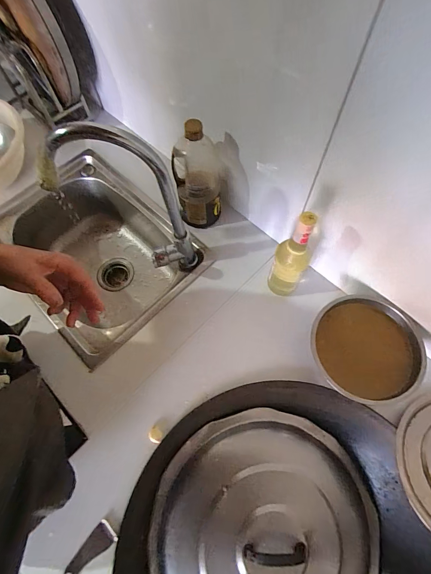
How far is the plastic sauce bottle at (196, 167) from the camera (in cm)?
67.5
